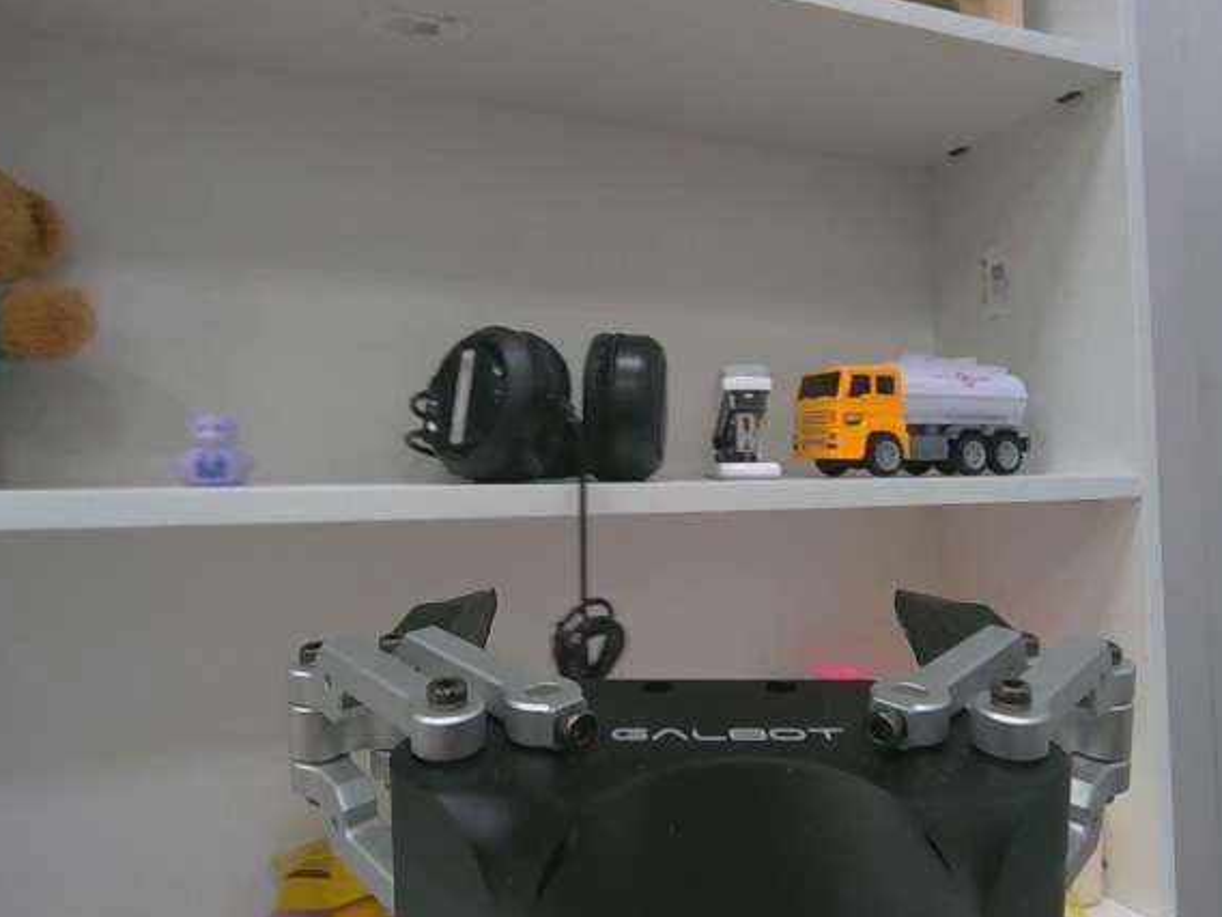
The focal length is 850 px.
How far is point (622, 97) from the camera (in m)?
0.714
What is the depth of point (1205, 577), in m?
1.047
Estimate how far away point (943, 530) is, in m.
0.865
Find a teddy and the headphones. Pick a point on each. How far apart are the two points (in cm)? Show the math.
Teddy: pixel (29, 321), depth ≈ 52.0 cm
Headphones: pixel (498, 416), depth ≈ 49.7 cm
Difference across the image ≈ 30.3 cm
Depth difference = 52.0 − 49.7 = 2.3 cm
Distance = √(difference across the image² + depth difference²) = √(30.3² + 2.3²) = 30.4 cm
